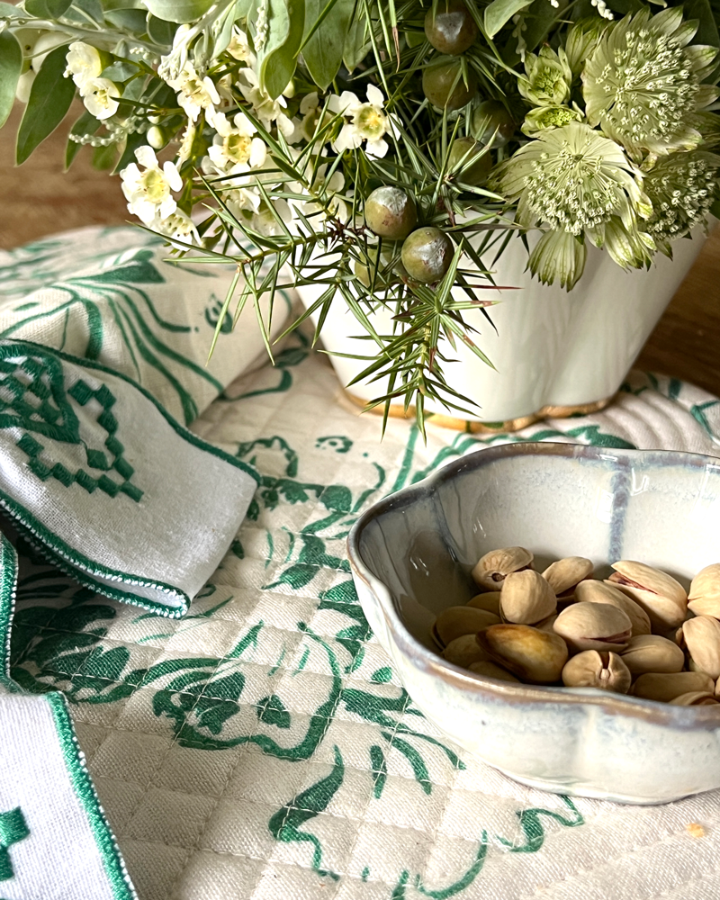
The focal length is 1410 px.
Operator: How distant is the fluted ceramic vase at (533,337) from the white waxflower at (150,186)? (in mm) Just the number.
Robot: 137
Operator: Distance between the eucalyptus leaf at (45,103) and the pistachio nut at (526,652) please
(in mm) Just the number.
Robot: 222
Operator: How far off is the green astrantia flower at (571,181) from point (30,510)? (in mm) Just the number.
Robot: 174
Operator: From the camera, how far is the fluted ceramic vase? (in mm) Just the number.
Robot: 466
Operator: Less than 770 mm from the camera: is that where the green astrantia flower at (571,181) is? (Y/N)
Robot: Y
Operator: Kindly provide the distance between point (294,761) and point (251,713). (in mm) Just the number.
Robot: 21
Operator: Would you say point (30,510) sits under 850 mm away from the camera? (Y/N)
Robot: Y
